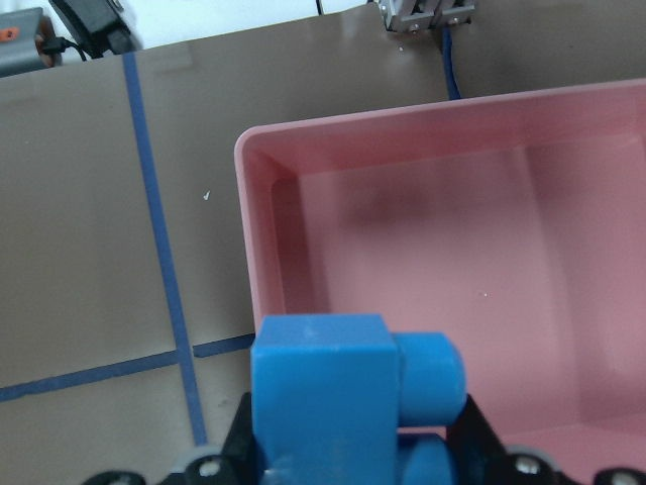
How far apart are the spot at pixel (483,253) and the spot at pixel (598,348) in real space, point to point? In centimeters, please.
They're about 11.6 centimeters apart.
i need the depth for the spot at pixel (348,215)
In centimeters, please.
Roughly 36.4 centimeters from the viewpoint.
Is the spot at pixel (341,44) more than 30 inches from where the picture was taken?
No
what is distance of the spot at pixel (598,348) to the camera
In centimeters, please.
Around 36.5 centimeters.
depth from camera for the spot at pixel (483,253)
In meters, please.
Its depth is about 0.366 meters.
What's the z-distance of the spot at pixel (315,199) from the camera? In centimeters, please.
It's roughly 36.4 centimeters from the lens.
